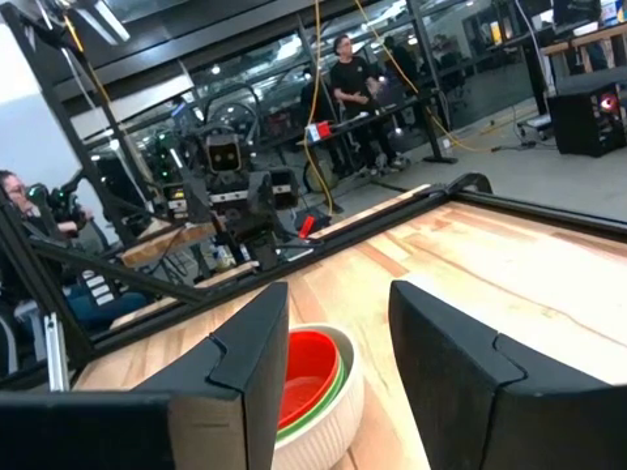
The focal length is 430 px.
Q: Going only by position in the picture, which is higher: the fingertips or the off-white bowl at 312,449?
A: In the picture, the fingertips appear higher than the off-white bowl at 312,449.
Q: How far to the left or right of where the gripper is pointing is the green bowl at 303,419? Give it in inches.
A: Estimate: 0.5 in left.
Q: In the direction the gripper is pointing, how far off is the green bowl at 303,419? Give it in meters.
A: Roughly 0.136 m.
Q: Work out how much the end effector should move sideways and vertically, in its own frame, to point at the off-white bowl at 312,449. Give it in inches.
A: The gripper should go 0.3 in left and 7.3 in down.
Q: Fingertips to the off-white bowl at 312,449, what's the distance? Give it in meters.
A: That's about 0.224 m.
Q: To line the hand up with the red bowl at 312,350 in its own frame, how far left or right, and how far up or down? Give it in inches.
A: The in-plane displacement from the gripper axis to the red bowl at 312,350 amounts to 0.2 in left and 6.6 in down.
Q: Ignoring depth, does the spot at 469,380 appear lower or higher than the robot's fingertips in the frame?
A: In the frame, the spot at 469,380 appears lower than the robot's fingertips.
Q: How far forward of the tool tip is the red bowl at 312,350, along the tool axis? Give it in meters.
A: Roughly 0.214 m ahead of the tips.
